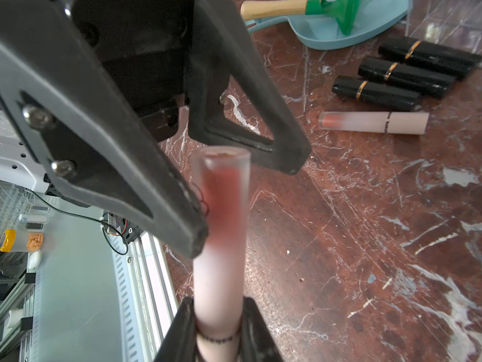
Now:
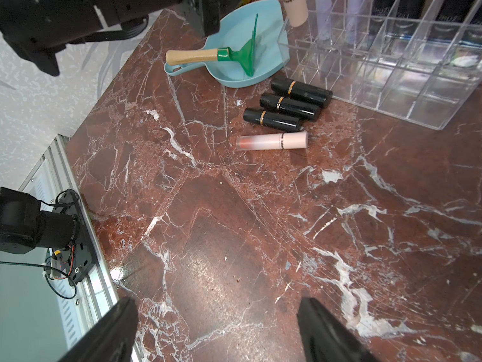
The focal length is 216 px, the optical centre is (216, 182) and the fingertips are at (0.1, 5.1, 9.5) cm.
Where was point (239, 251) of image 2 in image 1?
[306, 247]
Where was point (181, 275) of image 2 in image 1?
[233, 258]
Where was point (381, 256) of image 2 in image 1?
out of view
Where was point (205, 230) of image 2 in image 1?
[266, 216]
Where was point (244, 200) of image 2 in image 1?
[320, 190]
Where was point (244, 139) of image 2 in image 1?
[330, 116]
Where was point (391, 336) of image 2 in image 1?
out of view
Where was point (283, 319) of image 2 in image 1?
[356, 338]
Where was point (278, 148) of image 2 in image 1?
[377, 131]
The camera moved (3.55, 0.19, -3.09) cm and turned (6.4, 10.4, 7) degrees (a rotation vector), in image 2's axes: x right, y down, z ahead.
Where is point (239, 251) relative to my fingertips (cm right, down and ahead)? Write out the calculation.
Same point in image 1: (306, 247)
Lens distortion: small
Without the rotation = (306, 247) rotated by (-6.4, -10.4, -7) degrees = (274, 260)
Shift in x = 274 - 239 = 35 px
Pixels from centre = 274 - 216 = 58 px
Depth = (focal length * move right - pixels from centre * move ahead) / shift = (216 * 3.55 - 58 * (-3.09)) / 35 = (766.8 - (-179.22)) / 35 = 946.02 / 35 = 27.0 cm
Right of the camera ≈ 2.9 cm
Down from the camera ≈ 8.0 cm
Offset = (right, down, depth) - fingertips = (2.9, 8.0, 27.0) - (0.1, 5.1, 9.5) = (2.8, 2.9, 17.5) cm
Between the fingers? no
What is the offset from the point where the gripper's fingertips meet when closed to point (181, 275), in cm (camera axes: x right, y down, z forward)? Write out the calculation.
Same point in image 1: (233, 258)
Lens distortion: small
Without the rotation = (233, 258) rotated by (-6.4, -10.4, -7) degrees = (205, 286)
Shift in x = 205 - 181 = 24 px
Pixels from centre = 205 - 216 = -11 px
Depth = (focal length * move right - pixels from centre * move ahead) / shift = (216 * 3.55 - (-11) * (-3.09)) / 24 = (766.8 - 33.99) / 24 = 732.81 / 24 = 30.5 cm
Right of the camera ≈ -5.0 cm
Down from the camera ≈ 12.2 cm
Offset = (right, down, depth) - fingertips = (-5.0, 12.2, 30.5) - (0.1, 5.1, 9.5) = (-5.1, 7.1, 21.0) cm
Between the fingers? no
